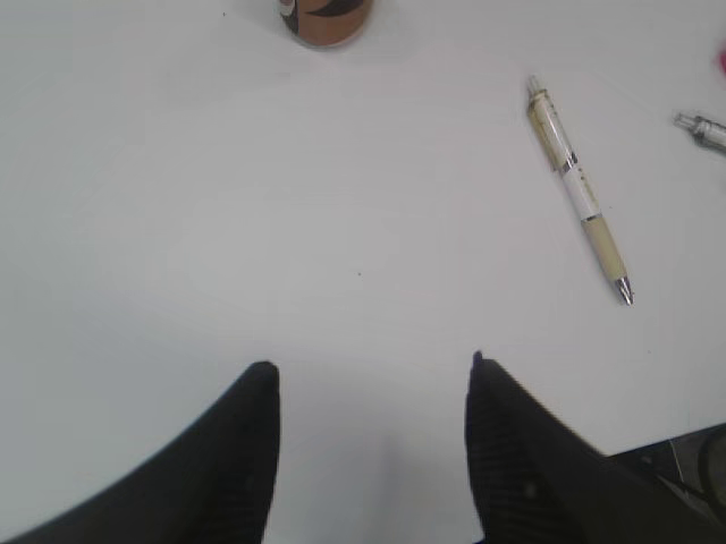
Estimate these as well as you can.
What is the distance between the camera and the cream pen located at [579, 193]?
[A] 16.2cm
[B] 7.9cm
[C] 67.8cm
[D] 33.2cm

[D]

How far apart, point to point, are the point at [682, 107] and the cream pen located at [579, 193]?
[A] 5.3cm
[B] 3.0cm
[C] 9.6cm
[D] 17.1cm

[C]

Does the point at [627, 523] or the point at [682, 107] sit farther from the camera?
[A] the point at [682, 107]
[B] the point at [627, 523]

[A]

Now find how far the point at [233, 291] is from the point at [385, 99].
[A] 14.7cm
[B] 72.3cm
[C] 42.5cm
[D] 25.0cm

[A]

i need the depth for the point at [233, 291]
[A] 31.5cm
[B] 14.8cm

[A]

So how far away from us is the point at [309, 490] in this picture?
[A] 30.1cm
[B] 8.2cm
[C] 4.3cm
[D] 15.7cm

[A]

